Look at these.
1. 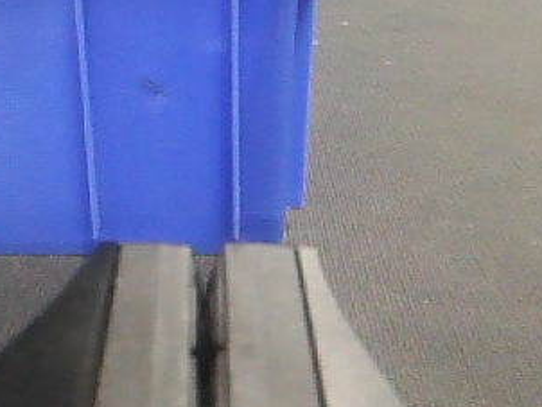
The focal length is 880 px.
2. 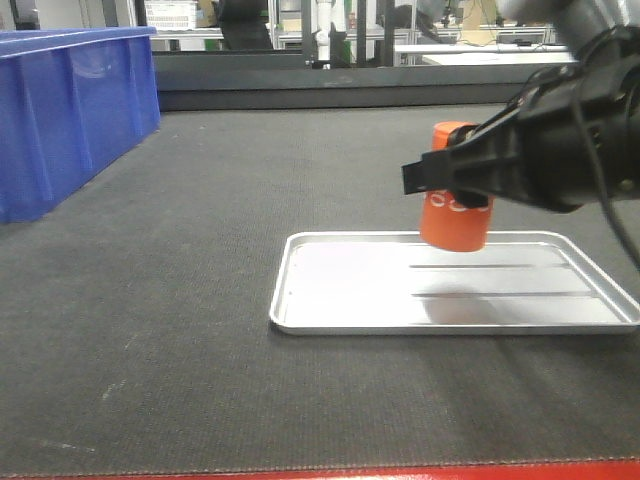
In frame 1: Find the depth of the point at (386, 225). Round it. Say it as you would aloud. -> forty-seven centimetres
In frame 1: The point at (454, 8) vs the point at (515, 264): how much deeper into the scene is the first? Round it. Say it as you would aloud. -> forty-four centimetres
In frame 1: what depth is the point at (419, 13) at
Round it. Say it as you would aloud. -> eighty-six centimetres
